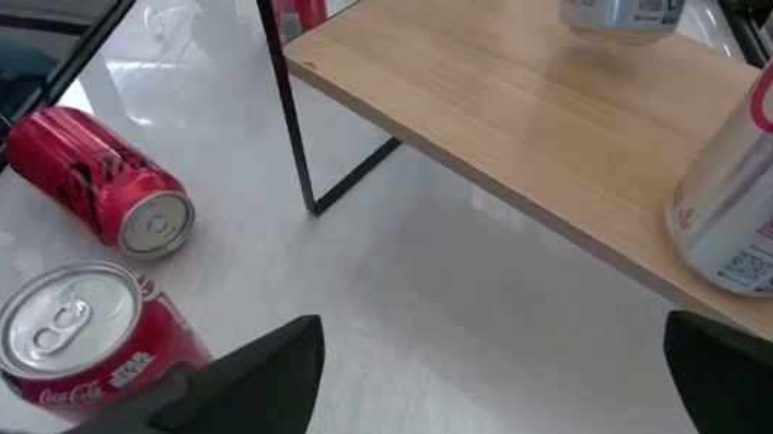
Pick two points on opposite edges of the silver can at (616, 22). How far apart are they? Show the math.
Actual span ≈ 6.3 cm
Edges: (562, 22), (677, 22)
Apparent span = 677 − 562 = 115 px
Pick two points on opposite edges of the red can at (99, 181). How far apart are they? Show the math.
Actual span ≈ 5.9 cm
Edges: (74, 215), (128, 145)
Apparent span = √((128 − 74)² + (215 − 145)²) = 88 px
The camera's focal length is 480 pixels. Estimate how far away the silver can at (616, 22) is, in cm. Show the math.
Distance from the camera = focal length × actual span / apparent span = 480 × 6.3 / 115 = 26.3 cm
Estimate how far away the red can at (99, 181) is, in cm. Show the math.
Distance from the camera = focal length × actual span / apparent span = 480 × 5.9 / 88 = 32.2 cm
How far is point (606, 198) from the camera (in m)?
0.229
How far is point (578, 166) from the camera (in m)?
0.239
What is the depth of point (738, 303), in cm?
20.2
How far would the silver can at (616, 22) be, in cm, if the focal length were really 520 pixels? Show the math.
Distance from the camera = focal length × actual span / apparent span = 520 × 6.3 / 115 = 28.5 cm
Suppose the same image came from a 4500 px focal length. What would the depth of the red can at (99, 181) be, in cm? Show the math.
Distance from the camera = focal length × actual span / apparent span = 4500 × 5.9 / 88 = 301.7 cm
